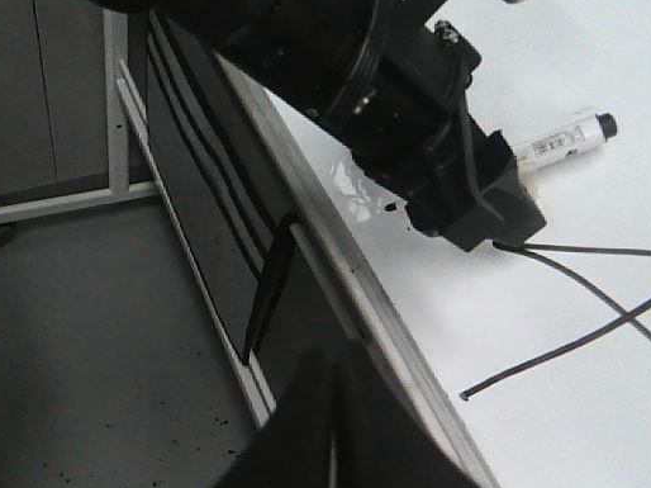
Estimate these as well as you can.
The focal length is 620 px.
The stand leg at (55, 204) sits 1314 mm from the camera.
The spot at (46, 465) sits 1097 mm from the camera.
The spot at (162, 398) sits 1212 mm from the camera.
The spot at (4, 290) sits 1274 mm from the camera.
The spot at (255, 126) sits 448 mm from the camera.
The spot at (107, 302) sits 1303 mm from the camera.
